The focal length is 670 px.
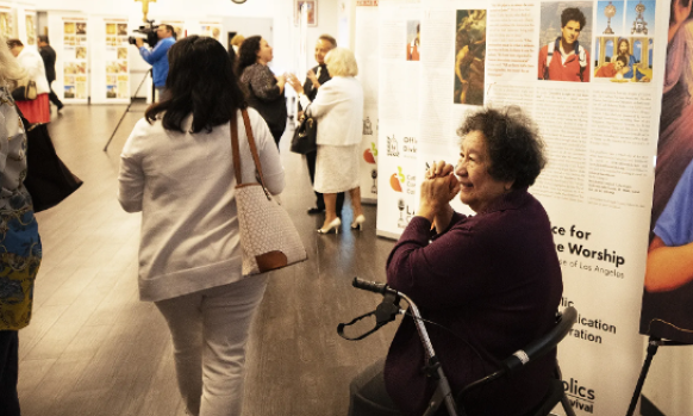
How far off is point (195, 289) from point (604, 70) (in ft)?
5.28

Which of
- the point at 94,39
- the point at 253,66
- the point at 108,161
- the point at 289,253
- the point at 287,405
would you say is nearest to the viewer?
the point at 289,253

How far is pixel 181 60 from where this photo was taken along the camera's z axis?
2088 mm

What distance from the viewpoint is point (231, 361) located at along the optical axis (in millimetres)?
2217

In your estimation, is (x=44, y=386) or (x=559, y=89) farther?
(x=44, y=386)

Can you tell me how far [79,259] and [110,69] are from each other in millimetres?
13027

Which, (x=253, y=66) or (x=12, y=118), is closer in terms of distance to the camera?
(x=12, y=118)

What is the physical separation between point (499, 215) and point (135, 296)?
3.04m

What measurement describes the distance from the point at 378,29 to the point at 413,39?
0.88 metres

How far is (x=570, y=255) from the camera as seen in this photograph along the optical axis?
2.53 m

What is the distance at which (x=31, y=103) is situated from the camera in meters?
8.38

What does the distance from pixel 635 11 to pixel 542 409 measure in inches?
56.4

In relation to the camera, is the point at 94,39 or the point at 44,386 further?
the point at 94,39

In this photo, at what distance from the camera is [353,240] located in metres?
5.47

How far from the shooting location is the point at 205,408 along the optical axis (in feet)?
7.27

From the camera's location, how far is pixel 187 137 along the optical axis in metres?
2.09

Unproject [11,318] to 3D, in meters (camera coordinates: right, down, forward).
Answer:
(-0.93, 0.30, 1.95)

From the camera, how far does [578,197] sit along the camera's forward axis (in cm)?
245

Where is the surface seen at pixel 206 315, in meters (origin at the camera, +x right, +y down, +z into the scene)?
(-0.45, 0.35, 2.24)

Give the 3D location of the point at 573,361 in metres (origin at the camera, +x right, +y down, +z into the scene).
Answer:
(0.90, 0.61, 2.63)

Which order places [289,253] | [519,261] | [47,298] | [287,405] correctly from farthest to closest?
[47,298], [287,405], [289,253], [519,261]

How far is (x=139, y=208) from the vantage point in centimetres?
224

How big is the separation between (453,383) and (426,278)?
11.1 inches
